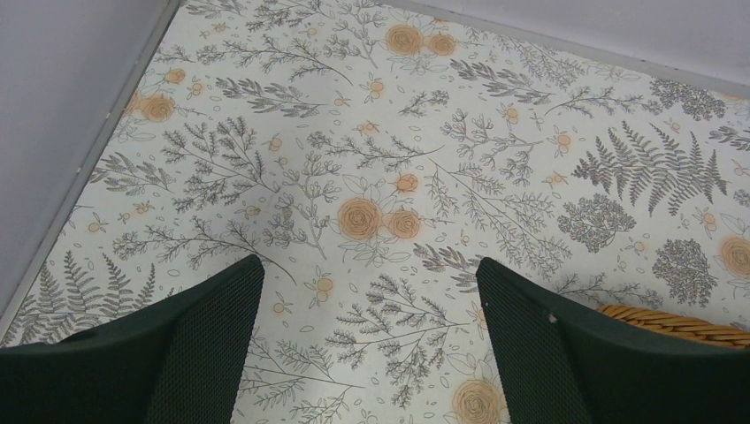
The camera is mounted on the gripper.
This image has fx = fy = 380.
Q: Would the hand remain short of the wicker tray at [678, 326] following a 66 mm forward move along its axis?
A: no
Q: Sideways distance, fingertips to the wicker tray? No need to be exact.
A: It's 218 mm to the right.
